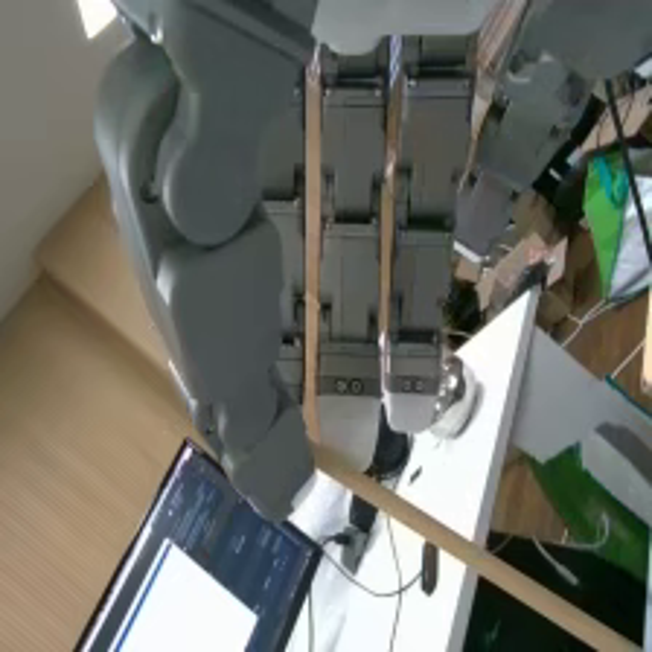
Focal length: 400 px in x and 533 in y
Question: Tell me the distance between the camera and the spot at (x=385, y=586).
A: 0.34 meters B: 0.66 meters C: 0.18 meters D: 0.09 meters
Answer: B

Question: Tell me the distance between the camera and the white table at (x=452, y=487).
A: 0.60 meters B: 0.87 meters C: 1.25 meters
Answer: A

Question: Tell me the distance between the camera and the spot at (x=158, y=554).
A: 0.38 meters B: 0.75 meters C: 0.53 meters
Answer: B

